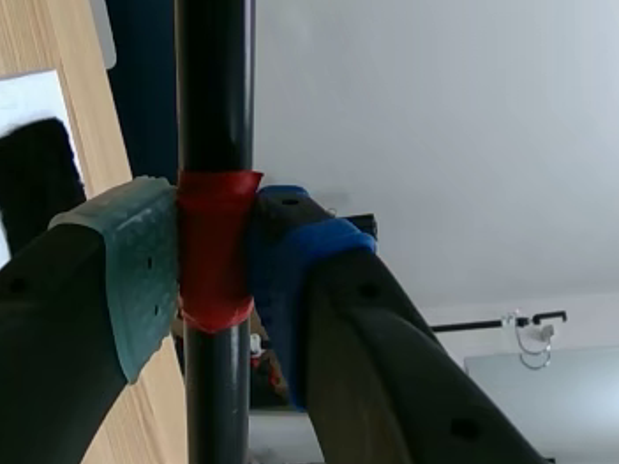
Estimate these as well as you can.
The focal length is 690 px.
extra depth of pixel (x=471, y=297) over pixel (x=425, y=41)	1.0 m
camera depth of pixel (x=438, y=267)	2.4 m
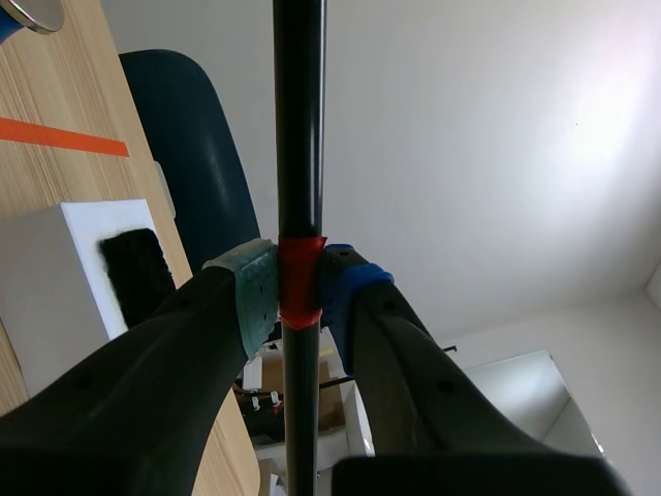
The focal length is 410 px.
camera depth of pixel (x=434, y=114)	1.4 m
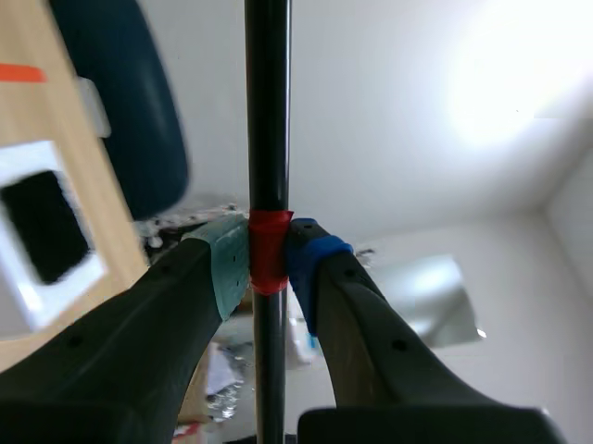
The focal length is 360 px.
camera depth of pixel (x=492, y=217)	2.6 m
